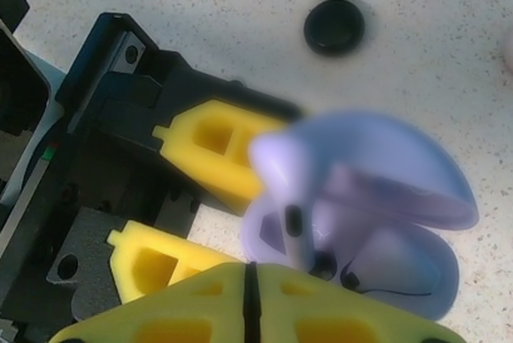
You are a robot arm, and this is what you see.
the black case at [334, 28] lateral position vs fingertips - 6.9 cm to the right.
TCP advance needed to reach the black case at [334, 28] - 30.9 cm.
